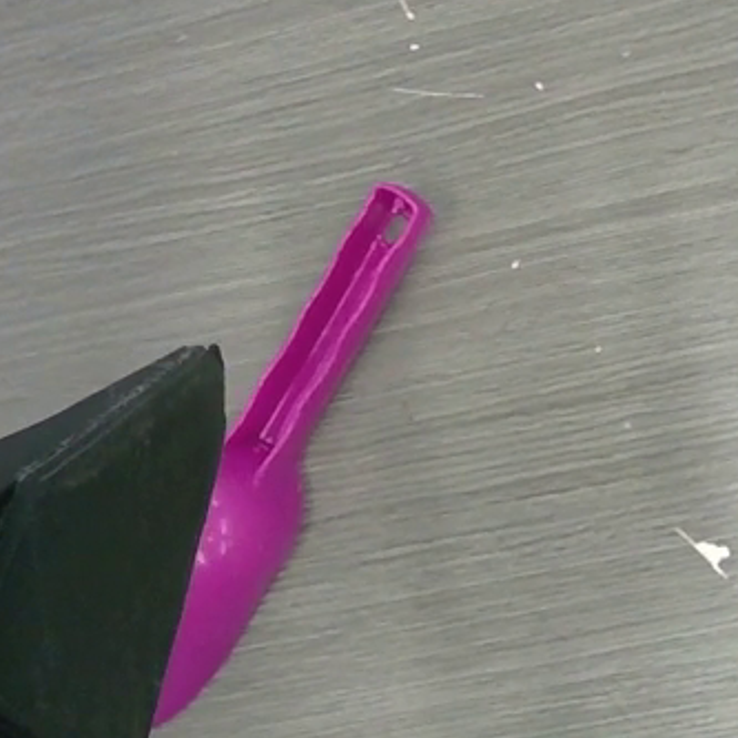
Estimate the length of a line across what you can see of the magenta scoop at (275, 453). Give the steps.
Actual size: about 21.8 cm
Opposite edges: (163, 723), (388, 184)
Size in the image = sqrt((388 - 163)^2 + (723 - 184)^2) = 584 px
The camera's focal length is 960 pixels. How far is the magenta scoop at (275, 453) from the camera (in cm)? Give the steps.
Distance from the camera = focal length * actual size / size in the image = 960 * 21.8 / 584 = 35.8 cm
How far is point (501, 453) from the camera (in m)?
0.358
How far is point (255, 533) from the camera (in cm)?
34.3
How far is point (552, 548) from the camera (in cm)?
34.9
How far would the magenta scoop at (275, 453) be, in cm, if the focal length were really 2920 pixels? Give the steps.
Distance from the camera = focal length * actual size / size in the image = 2920 * 21.8 / 584 = 109.0 cm
